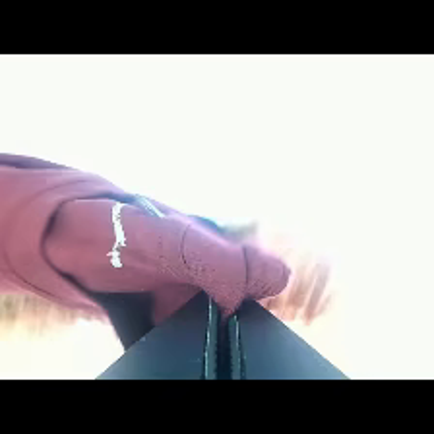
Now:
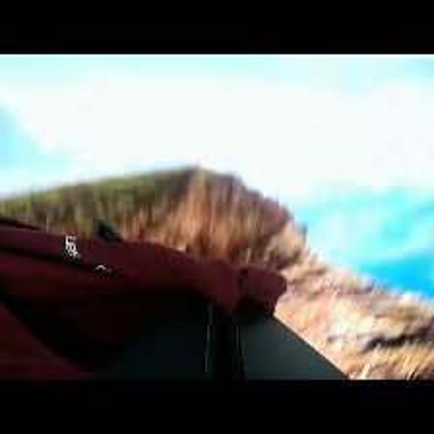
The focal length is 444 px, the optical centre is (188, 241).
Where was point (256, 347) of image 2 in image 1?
on the gripper
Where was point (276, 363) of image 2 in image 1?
on the gripper
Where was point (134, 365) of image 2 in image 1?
on the gripper
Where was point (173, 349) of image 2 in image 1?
on the gripper
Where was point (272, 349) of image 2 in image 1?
on the gripper
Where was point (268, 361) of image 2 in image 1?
on the gripper
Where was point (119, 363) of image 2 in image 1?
on the gripper
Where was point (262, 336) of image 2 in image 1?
on the gripper
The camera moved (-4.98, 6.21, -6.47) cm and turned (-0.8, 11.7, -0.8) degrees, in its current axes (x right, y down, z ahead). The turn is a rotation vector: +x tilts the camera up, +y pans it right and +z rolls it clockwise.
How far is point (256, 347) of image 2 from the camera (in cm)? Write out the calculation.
Match in image 1: it moves with the camera, so can't triangulate
Depth ≈ 12.0 cm
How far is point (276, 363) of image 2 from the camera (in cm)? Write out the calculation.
Match in image 1: it moves with the camera, so can't triangulate
Depth ≈ 11.0 cm
